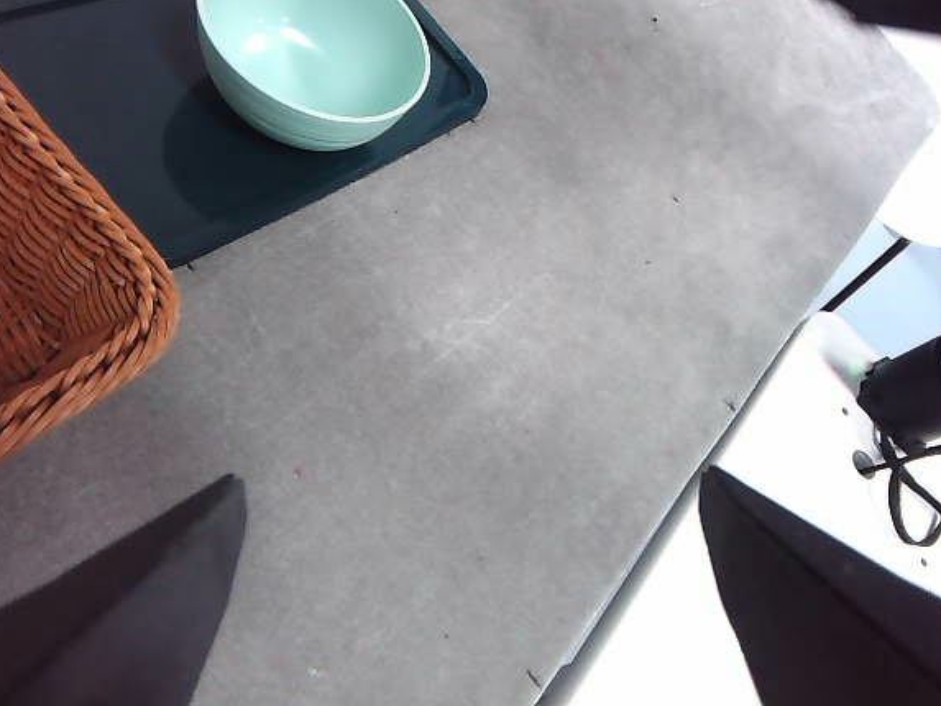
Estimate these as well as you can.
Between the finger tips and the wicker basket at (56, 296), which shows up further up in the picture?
the wicker basket at (56, 296)

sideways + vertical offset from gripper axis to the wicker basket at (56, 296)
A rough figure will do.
left: 17 cm; down: 3 cm

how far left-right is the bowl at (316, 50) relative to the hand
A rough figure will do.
left: 10 cm

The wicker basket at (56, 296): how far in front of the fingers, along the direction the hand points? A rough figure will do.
about 18 cm

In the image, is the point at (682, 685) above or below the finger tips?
below

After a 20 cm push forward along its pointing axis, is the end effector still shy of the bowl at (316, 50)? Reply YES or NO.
YES

